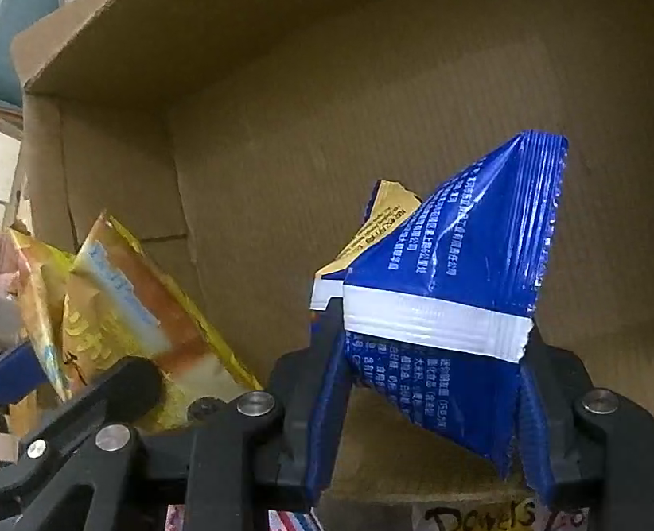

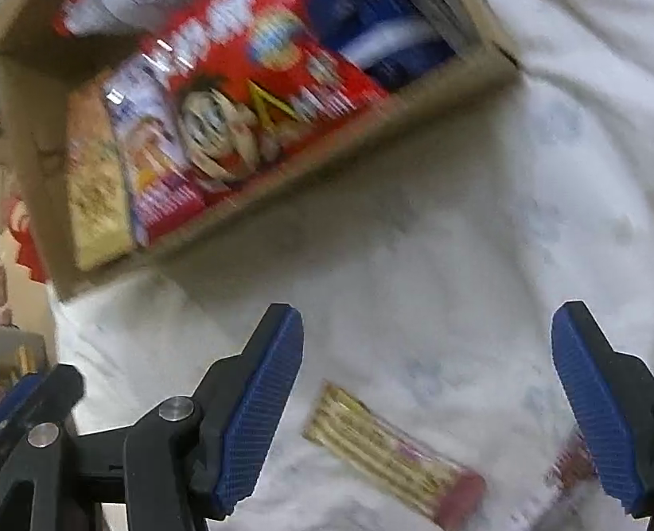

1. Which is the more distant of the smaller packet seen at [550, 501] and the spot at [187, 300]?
spot at [187, 300]
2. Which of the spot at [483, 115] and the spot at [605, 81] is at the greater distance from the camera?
spot at [483, 115]
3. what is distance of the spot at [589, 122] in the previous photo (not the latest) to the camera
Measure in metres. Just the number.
0.164
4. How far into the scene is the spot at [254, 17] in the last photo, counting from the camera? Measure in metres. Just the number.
0.166
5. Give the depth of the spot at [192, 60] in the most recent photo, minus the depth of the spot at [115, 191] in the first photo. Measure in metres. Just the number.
-0.060
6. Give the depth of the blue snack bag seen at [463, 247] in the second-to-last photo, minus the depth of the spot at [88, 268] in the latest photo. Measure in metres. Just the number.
-0.173
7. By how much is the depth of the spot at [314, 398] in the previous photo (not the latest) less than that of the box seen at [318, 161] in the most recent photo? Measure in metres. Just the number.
0.090
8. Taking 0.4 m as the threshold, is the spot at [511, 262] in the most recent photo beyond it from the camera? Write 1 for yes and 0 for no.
0
